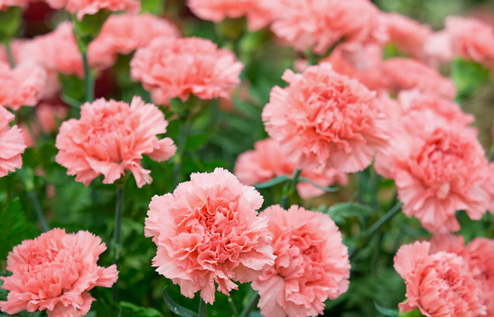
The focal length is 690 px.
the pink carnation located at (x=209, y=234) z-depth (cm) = 32.9
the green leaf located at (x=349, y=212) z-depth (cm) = 41.8
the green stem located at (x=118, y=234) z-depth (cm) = 39.5
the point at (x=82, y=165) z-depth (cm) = 36.9
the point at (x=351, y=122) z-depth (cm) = 38.5
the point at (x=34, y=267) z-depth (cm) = 35.2
